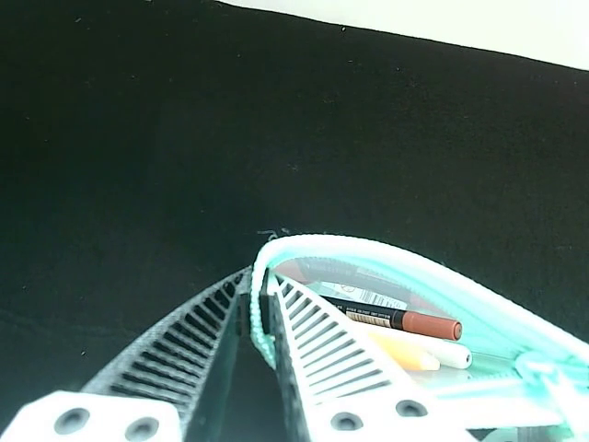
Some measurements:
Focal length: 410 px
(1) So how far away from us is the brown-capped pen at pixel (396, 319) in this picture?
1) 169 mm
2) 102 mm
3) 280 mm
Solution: 1) 169 mm
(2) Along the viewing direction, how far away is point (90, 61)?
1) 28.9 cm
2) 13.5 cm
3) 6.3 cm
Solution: 1) 28.9 cm
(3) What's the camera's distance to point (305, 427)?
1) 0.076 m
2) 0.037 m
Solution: 1) 0.076 m
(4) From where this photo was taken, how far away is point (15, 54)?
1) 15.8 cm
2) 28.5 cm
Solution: 2) 28.5 cm
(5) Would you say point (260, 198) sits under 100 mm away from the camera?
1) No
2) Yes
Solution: 1) No
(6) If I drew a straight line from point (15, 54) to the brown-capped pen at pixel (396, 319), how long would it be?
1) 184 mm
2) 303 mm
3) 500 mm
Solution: 2) 303 mm
